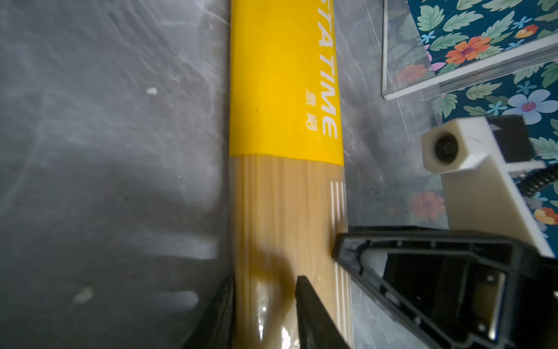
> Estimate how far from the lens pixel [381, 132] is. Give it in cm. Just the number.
25.3
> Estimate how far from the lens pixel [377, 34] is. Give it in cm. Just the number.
27.3
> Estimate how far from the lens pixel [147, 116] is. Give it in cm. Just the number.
8.1
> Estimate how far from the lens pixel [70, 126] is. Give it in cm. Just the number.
6.6
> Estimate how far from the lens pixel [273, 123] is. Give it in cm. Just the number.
9.8
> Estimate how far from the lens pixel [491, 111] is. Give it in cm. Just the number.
57.2
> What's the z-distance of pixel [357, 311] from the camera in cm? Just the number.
17.8
